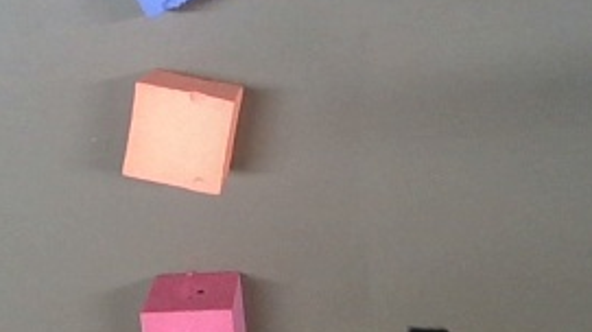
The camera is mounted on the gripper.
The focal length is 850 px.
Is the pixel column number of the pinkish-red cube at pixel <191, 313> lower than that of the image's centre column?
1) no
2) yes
2) yes

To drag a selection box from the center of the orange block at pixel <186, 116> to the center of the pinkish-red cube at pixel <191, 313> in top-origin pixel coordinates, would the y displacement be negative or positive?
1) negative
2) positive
2) positive

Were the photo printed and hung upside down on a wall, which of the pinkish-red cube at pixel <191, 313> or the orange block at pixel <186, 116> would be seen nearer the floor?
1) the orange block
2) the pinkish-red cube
1) the orange block

